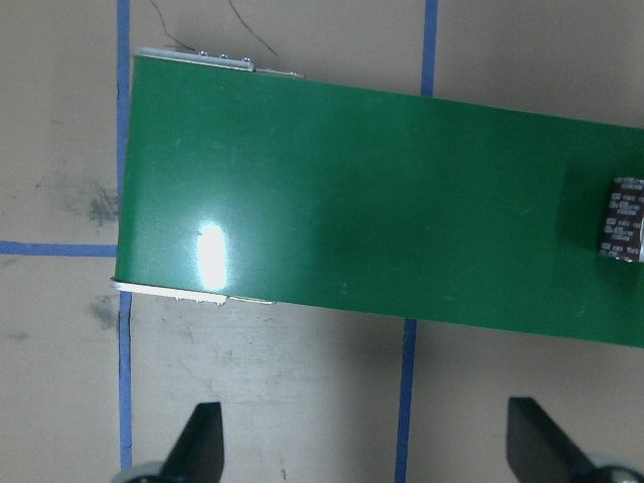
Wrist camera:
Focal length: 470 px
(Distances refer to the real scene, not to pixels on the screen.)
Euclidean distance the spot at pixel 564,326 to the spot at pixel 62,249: 395 mm
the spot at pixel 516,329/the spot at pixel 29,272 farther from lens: the spot at pixel 29,272
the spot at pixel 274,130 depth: 312 mm
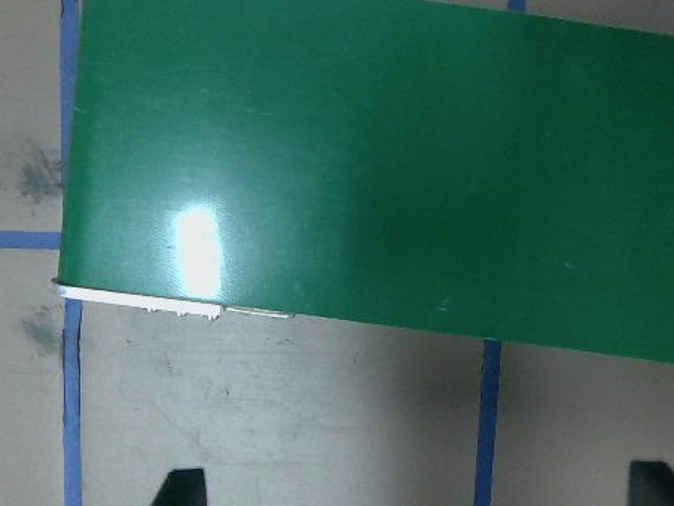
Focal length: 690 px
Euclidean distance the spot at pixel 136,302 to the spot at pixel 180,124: 85 mm
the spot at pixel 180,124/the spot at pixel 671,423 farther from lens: the spot at pixel 671,423
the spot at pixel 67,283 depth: 325 mm
